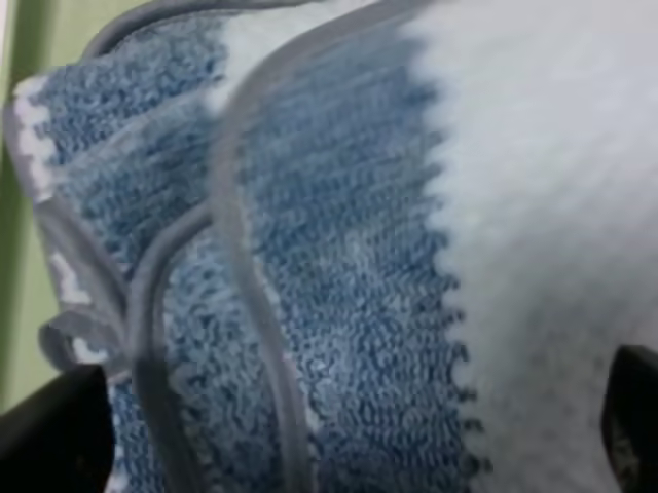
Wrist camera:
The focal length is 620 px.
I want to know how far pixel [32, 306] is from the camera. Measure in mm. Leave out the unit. 199
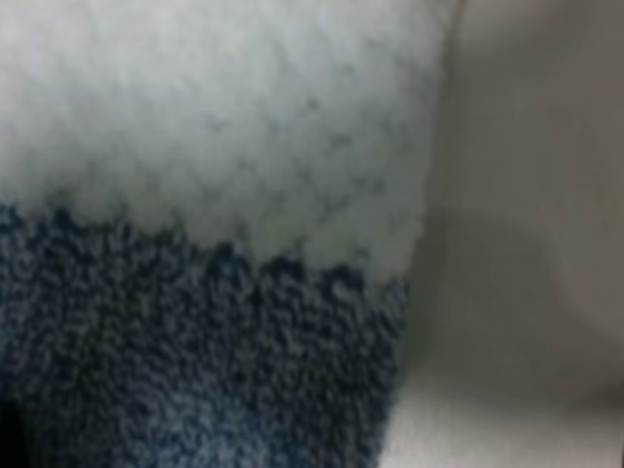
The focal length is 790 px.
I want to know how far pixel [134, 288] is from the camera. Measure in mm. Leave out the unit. 110
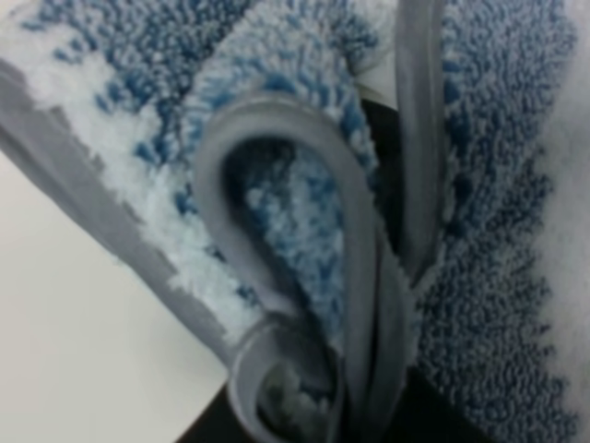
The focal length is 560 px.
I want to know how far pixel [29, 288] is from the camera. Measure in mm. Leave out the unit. 174
